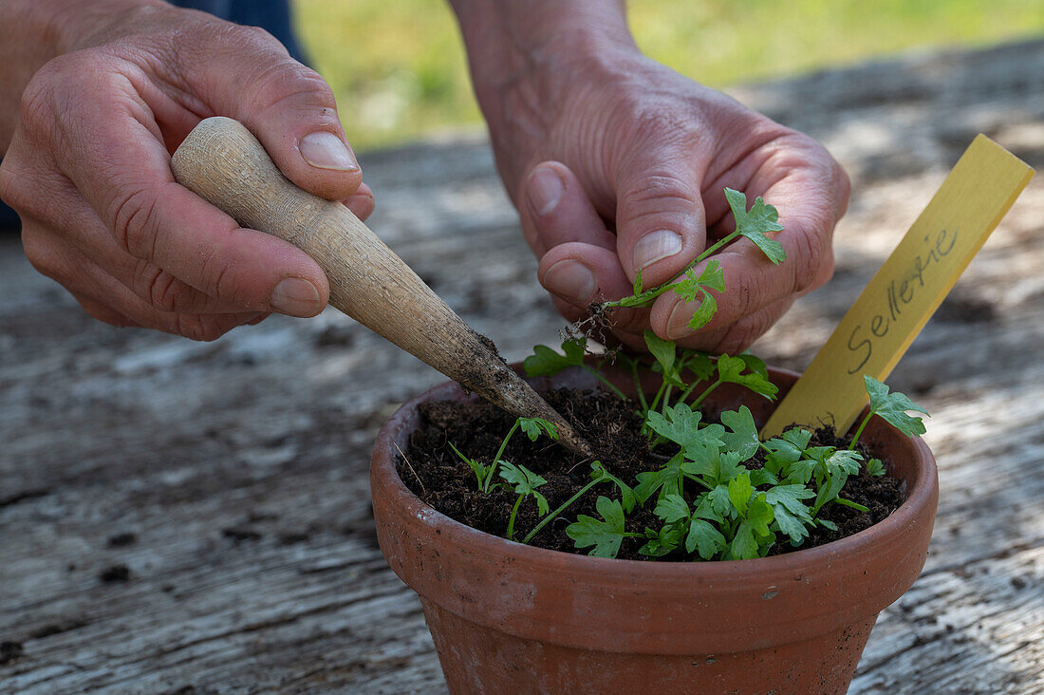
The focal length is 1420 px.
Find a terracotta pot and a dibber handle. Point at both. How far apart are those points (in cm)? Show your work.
Terracotta pot: at (650, 603), depth ≈ 32.5 cm
Dibber handle: at (352, 263), depth ≈ 37.2 cm
Offset in the image plane ≈ 10.9 cm
Depth offset = 37.2 - 32.5 = 4.7 cm
Straight-line distance = sqrt(offset in the image plane^2 + depth offset^2) = sqrt(10.9^2 + 4.7^2) = 11.9 cm
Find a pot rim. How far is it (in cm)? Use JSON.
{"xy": [656, 568], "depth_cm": 32.5}
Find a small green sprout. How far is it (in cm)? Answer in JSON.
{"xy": [713, 268], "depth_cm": 37.5}
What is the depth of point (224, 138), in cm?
36.8
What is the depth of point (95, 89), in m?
0.387
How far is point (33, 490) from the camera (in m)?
0.507
